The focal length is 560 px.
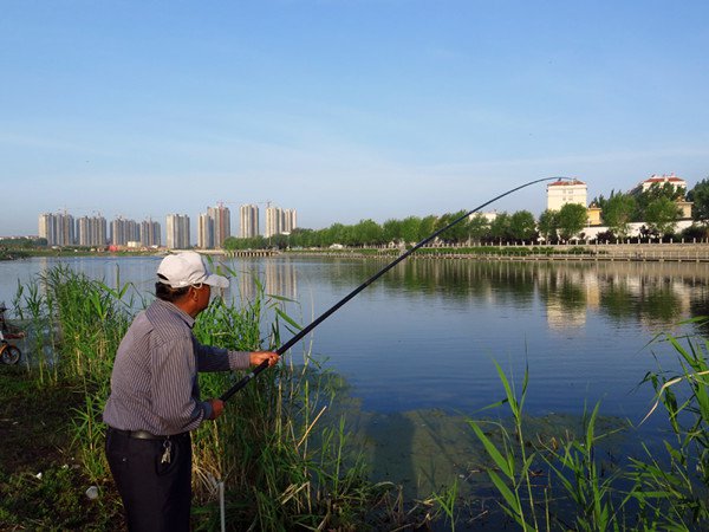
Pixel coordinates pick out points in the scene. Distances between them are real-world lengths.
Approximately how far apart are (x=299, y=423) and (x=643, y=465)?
4.10 meters

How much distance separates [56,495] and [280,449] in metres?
1.80

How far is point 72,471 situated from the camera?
16.2 feet

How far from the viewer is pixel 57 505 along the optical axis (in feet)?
14.2

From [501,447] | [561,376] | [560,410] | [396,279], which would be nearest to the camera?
[501,447]

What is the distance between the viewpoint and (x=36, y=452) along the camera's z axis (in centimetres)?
543

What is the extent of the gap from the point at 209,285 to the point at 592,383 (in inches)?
369

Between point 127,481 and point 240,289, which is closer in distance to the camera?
point 127,481

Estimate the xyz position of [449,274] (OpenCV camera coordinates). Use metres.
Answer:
(7.92, 0.74, 47.00)

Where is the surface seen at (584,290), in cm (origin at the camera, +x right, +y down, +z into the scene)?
(1201, 127, 2947)

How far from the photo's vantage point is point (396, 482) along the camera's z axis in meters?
5.73

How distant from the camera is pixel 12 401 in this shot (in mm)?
7141

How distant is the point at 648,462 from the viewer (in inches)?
250

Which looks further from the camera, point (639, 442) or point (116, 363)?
point (639, 442)

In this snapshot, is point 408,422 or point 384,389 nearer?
point 408,422

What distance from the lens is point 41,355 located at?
26.7 feet

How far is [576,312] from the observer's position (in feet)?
67.2

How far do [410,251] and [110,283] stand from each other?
2613cm

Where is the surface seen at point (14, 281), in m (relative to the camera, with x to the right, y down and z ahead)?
(-20.59, 0.97, 34.19)

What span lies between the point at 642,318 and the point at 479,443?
14.3 m

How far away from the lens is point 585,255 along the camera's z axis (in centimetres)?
6619

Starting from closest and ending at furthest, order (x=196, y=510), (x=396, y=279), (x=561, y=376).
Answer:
(x=196, y=510) < (x=561, y=376) < (x=396, y=279)

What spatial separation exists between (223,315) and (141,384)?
2.79 meters
